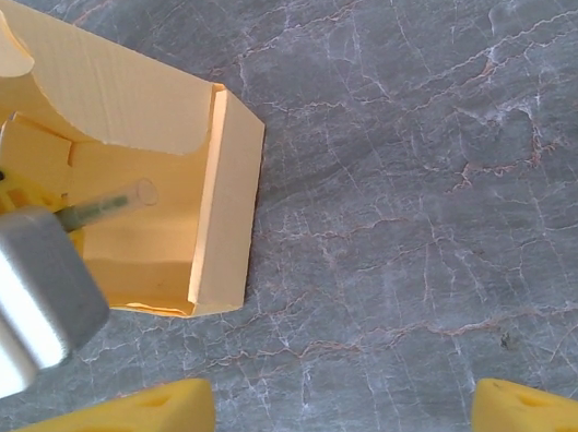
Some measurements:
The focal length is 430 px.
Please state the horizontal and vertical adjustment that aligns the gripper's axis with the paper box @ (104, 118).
Left 8.3 centimeters, then up 4.5 centimeters.
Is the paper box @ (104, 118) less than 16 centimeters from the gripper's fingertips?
Yes.
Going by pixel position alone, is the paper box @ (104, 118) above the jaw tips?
Yes.
